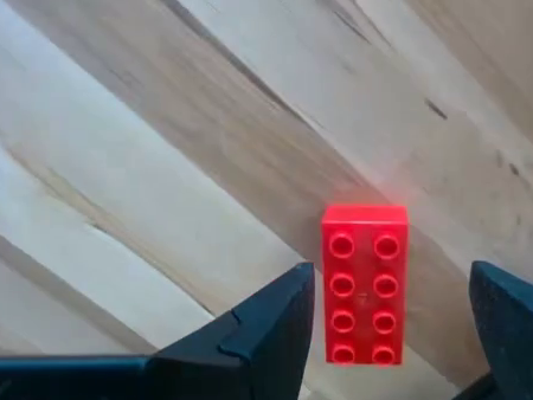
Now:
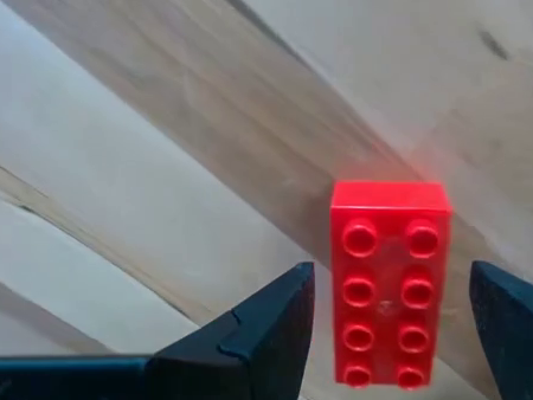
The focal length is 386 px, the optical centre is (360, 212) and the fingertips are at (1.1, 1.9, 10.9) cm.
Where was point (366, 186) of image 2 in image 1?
[349, 208]
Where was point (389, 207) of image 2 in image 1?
[365, 223]
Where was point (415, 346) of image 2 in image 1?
[386, 328]
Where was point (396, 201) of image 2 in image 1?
[371, 219]
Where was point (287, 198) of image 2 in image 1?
[290, 217]
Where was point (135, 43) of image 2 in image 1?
[188, 111]
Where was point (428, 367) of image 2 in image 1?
[397, 347]
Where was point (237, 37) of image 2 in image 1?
[258, 106]
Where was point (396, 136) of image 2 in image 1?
[370, 172]
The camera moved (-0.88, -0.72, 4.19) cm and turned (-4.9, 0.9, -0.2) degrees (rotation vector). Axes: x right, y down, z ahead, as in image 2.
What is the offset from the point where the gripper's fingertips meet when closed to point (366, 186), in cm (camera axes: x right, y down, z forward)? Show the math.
In image 1: (349, 208)
Lens distortion: small
With the camera's turn undone = (349, 208) rotated by (4.9, -0.9, 0.2) degrees = (343, 175)
Disparity in x = 343 − 366 = -23 px
Pixels from centre = 343 − 360 = -17 px
Depth = (focal length × move right − pixels from centre × move ahead) ÷ disparity = (386 × (-0.88) − (-17) × 4.19) ÷ (-23) = (-339.68 − (-71.23)) ÷ (-23) = -268.45 ÷ (-23) = 11.7 cm
Right of the camera = (x − centre x) × depth ÷ focal length = (366 − 360) × 11.7 ÷ 386 = 0.2 cm
Down from the camera = (y − centre y) × depth ÷ focal length = (186 − 212) × 11.7 ÷ 386 = -0.8 cm
From the fingertips = (right, down, depth) − fingertips = (0.2, -0.8, 11.7) − (1.1, 1.9, 10.9) = (-0.9, -2.7, 0.8) cm
Would closing now pinch that exact spot? no
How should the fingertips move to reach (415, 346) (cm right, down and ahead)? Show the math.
In image 1: (386, 328)
Lens distortion: small
With the camera's turn undone = (386, 328) rotated by (4.9, -0.9, 0.2) degrees = (379, 293)
Disparity in y = 293 − 346 = -53 px
Pixels from centre = 293 − 212 = 81 px
Depth = (focal length × move down − pixels from centre × move ahead) ÷ disparity = (386 × (-0.72) − 81 × 4.19) ÷ (-53) = (-277.92 − 339.39) ÷ (-53) = -617.31 ÷ (-53) = 11.6 cm
Right of the camera = (x − centre x) × depth ÷ focal length = (415 − 360) × 11.6 ÷ 386 = 1.7 cm
Down from the camera = (y − centre y) × depth ÷ focal length = (346 − 212) × 11.6 ÷ 386 = 4.0 cm
From the fingertips = (right, down, depth) − fingertips = (1.7, 4.0, 11.6) − (1.1, 1.9, 10.9) = (0.6, 2.1, 0.7) cm
Would closing now pinch that exact spot? no
